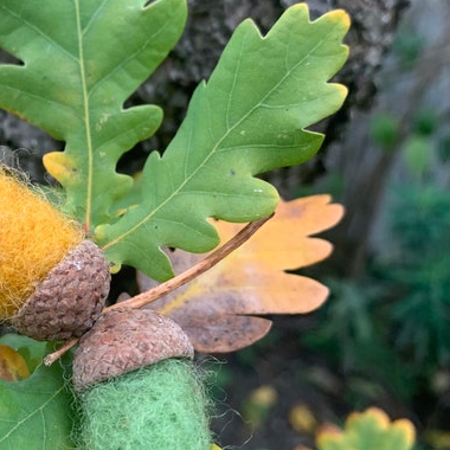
Who's closer to the camera, the yellowing oak leaf at x=251, y=278 or the brown acorn cap at x=127, y=345?
=> The brown acorn cap
In three-dimensional space, how far apart are the yellowing oak leaf at x=251, y=278 and the green oak leaf at x=72, y=6?
=> 68 mm
Tell me the distance between the brown stem at x=173, y=281 and the felted wool acorn at x=17, y=252.
=> 32 mm
What is the depth value of the green oak leaf at x=72, y=6?
=> 200 mm
Is the felted wool acorn at x=17, y=252 less than 400 mm away from where the picture was taken? Return a boolean.
=> True
Could you estimate how far the spot at x=38, y=259 is from the camera?
=> 188 mm
